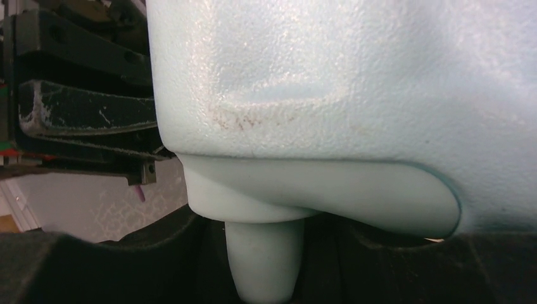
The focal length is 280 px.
Which way would you flick the teal wheel stem at pixel (263,253), right or left from the camera's view, to widen its gap to the shell at pixel (348,82)? Answer in JSON. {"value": "left"}
Seen from the reverse side of a transparent slide of this photo, which side of the shell at pixel (348,82) is the teal wheel stem at pixel (263,253) on: right or left? Answer in JSON. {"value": "right"}
